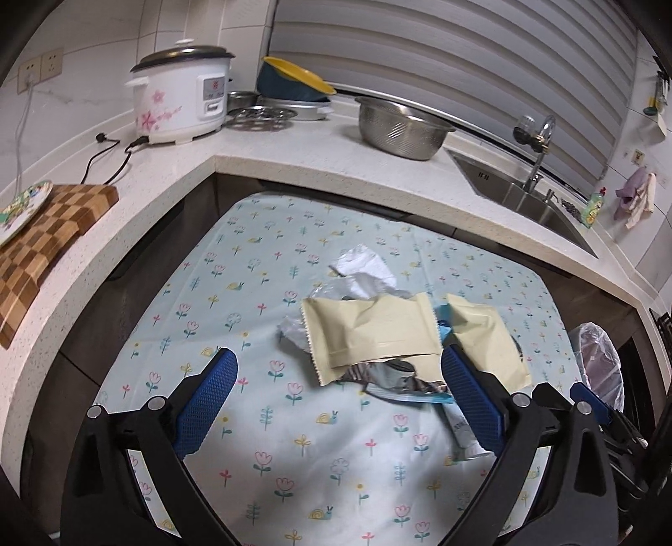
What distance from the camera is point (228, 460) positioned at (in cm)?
16.6

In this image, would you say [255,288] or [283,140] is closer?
[255,288]

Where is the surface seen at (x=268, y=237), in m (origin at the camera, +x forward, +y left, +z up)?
(0.389, 0.106, 0.055)

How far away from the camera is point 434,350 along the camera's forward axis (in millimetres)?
206

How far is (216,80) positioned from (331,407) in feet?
2.017

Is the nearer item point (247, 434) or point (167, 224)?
point (247, 434)

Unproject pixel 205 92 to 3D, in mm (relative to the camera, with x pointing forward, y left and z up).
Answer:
(387, 272, 374)

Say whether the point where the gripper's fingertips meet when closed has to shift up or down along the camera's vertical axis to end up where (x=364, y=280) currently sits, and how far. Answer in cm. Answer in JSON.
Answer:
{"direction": "up", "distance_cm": 2.6}

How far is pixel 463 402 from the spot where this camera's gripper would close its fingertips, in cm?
7.0

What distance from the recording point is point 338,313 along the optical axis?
0.207m

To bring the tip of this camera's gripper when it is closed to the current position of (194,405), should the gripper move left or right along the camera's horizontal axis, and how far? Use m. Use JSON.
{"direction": "left", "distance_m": 0.048}

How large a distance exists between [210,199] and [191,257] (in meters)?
0.207

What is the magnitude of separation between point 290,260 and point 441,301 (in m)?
0.221

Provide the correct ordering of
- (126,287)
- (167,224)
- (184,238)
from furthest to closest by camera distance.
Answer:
(184,238) > (167,224) > (126,287)

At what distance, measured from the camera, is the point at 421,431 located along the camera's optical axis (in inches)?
8.39

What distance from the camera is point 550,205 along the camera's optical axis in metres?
0.770

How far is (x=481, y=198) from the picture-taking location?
509 millimetres

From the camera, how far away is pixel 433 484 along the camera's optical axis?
0.171m

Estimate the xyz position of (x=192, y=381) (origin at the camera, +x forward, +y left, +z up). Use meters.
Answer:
(0.077, 0.052, -0.039)

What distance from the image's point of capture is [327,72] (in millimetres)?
749

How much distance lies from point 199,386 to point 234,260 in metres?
0.288

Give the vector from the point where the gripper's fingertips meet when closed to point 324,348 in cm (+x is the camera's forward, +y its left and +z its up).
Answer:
(8.1, 1.1, -2.9)

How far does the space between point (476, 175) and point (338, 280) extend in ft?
2.707

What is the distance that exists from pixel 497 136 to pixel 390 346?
3.457 feet

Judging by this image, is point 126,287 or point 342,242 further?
point 342,242

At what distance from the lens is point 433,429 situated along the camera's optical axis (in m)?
0.215

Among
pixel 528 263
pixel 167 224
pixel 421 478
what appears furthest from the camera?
pixel 528 263
